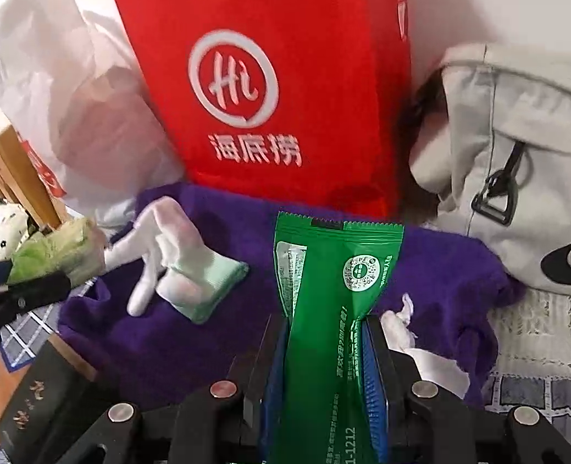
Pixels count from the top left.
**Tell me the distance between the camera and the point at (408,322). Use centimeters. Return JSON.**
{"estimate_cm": 21.1}

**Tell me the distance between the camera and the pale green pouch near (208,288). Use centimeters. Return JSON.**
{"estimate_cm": 28.8}

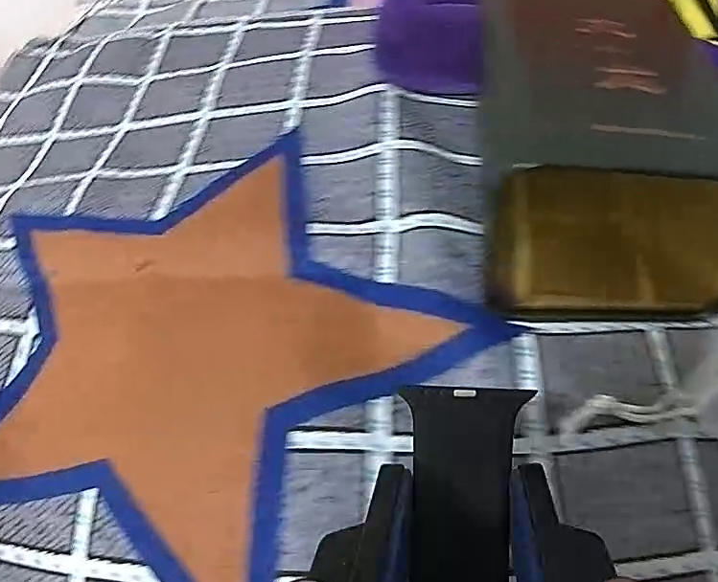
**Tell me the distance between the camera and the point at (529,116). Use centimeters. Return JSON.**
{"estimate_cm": 14.0}

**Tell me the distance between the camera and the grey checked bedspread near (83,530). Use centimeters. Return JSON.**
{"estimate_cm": 14.5}

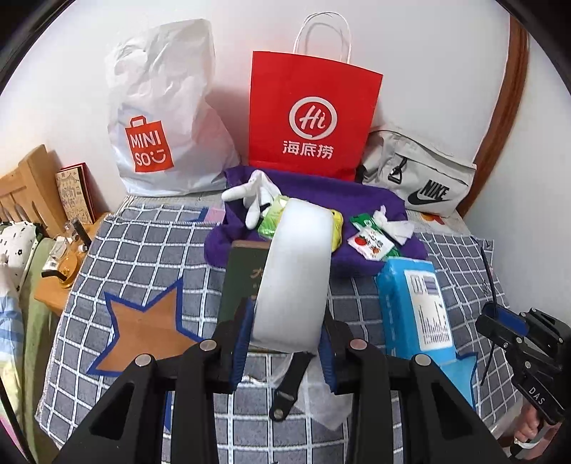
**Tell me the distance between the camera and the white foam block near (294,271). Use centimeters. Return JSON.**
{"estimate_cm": 10.5}

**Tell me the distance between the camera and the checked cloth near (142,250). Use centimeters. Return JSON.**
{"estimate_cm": 30.6}

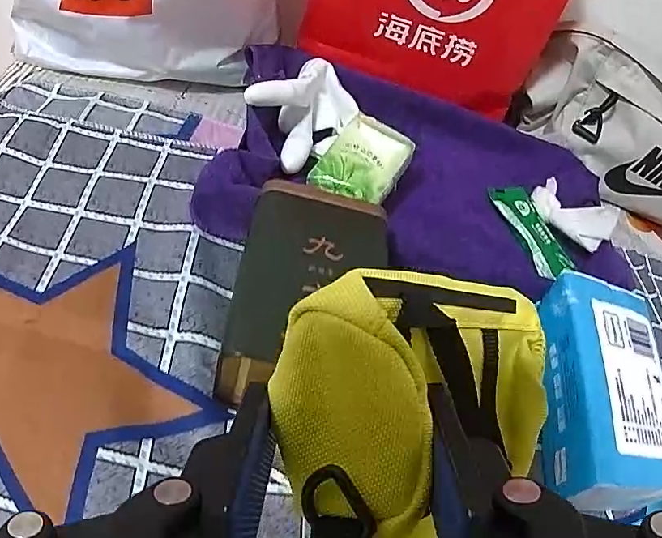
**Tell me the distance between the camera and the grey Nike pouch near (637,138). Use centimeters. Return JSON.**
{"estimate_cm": 46.2}

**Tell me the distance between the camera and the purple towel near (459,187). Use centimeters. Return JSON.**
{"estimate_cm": 44.0}

